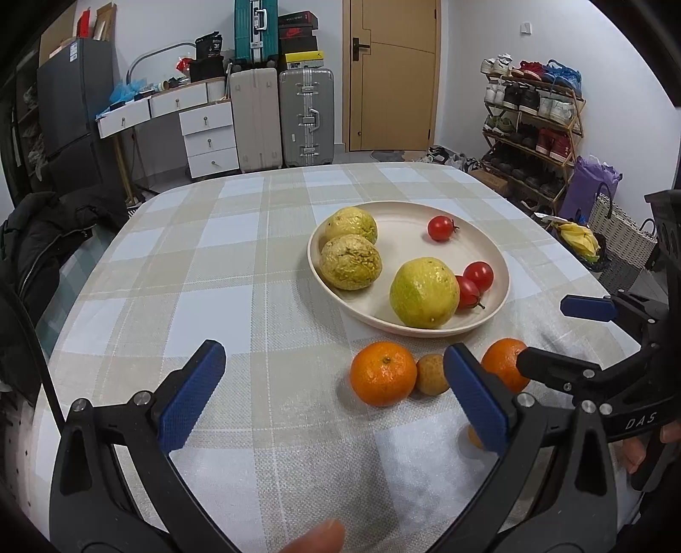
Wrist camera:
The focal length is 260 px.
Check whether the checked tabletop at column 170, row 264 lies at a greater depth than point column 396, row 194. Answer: no
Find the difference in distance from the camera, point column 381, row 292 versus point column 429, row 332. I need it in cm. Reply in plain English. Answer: Around 7.3 cm deeper.
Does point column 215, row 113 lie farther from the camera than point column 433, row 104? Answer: no
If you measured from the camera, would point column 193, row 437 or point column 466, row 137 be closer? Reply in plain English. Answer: Point column 193, row 437, by the look of it.
